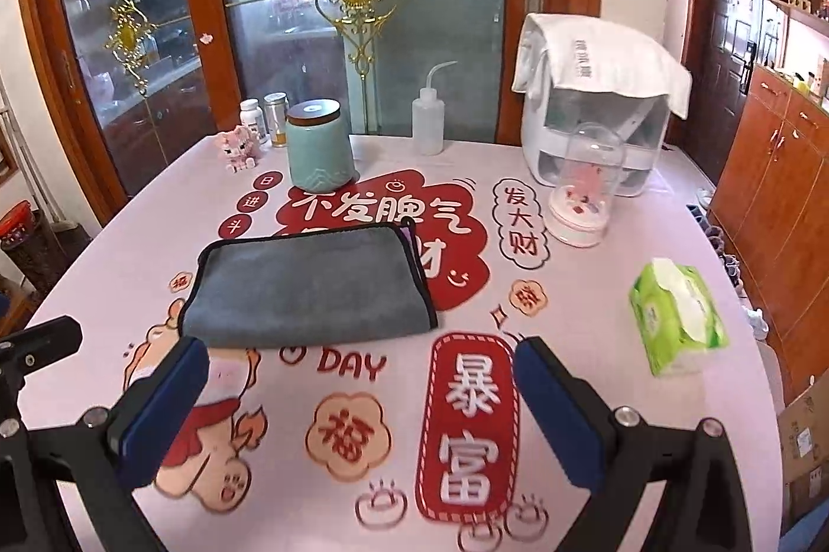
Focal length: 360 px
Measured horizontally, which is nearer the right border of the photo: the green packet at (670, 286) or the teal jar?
the green packet
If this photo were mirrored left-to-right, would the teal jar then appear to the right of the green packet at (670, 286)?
yes
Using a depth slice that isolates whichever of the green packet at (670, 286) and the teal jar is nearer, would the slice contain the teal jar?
no
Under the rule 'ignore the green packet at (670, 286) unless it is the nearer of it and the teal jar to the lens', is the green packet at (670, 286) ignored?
no
